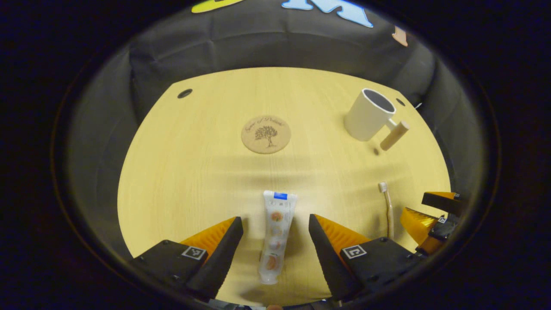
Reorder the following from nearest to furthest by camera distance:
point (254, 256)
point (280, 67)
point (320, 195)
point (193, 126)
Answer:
point (254, 256), point (320, 195), point (193, 126), point (280, 67)

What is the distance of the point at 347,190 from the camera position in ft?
0.711

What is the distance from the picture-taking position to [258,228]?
18.1 cm

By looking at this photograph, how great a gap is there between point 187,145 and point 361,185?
0.371 metres

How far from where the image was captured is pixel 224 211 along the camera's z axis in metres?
0.193

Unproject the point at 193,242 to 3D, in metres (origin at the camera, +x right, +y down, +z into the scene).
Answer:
(-0.067, 0.078, 0.077)

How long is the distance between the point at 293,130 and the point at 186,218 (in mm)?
285

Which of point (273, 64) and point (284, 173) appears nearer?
point (284, 173)

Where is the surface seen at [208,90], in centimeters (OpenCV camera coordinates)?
(-22.9, -26.5, 37.4)

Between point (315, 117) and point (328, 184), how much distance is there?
0.598ft

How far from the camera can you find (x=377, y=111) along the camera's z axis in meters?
0.191

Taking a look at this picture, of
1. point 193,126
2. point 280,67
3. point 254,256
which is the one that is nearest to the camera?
point 254,256

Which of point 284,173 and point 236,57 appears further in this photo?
point 236,57

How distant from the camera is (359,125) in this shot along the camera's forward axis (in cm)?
24.4

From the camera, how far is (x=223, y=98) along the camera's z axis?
1.118 ft

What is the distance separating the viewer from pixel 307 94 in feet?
1.167

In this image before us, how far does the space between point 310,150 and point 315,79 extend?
37.3 cm

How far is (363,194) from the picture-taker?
0.212 meters

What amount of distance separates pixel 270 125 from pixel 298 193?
16.5 centimetres

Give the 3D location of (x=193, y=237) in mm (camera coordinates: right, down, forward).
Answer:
(-72, 78, 85)

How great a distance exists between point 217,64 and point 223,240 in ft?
2.605

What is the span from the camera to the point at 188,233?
166 millimetres
